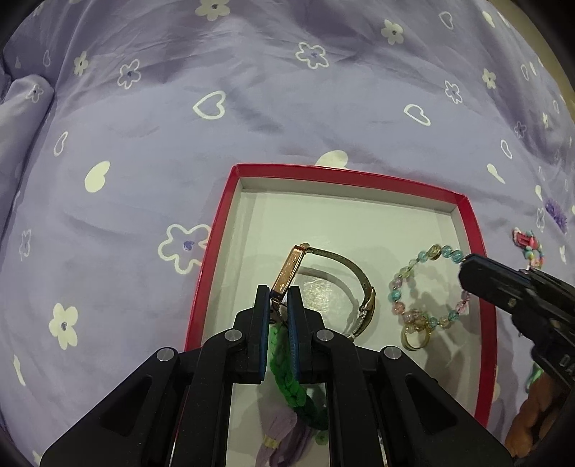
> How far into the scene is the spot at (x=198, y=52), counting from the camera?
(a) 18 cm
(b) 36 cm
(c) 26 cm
a
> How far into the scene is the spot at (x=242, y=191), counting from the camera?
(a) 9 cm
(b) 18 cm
b
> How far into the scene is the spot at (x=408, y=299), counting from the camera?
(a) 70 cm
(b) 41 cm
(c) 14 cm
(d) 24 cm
c
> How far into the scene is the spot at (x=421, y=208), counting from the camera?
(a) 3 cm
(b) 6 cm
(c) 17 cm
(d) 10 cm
c
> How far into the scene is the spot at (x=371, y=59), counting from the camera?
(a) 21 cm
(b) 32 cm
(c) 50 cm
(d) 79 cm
a
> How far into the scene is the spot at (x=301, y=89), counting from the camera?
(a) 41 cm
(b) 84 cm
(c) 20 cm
c
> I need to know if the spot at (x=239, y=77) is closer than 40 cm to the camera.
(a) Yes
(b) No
a
